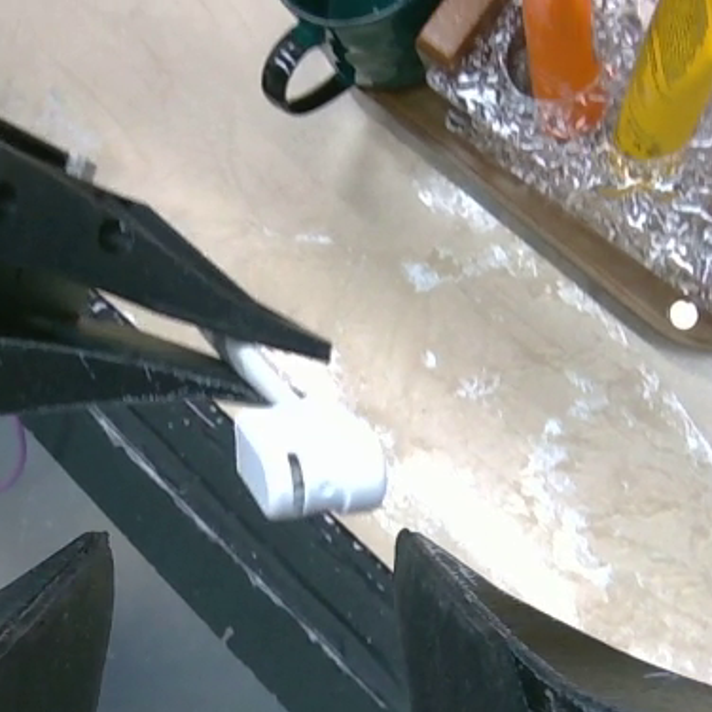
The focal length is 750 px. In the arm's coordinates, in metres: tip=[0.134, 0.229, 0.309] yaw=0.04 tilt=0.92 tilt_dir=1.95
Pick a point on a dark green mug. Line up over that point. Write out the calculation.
Dark green mug: at (366, 31)
Going straight down, the gripper lands at: (467, 475)
Offset right in the picture ≈ -0.027 m
Offset up in the picture ≈ 0.198 m
Picture right, in the arm's axes = (cos(yaw), sin(yaw)) = (cos(0.04), sin(0.04)) = (0.999, 0.040)
Picture up, in the arm's axes = (-sin(yaw), cos(yaw)) = (-0.040, 0.999)
Move = offset right * picture right + offset up * picture up = -0.027 * (0.999, 0.040) + 0.198 * (-0.040, 0.999) = (-0.035, 0.197) m
Target = tip + move = (0.134, 0.229) + (-0.035, 0.197) = (0.099, 0.426) m
Length of the move = sqrt((-0.035)^2 + 0.197^2) = 0.200 m
Already lined up (within 0.02 m)? 0.200 >= 0.02, so no
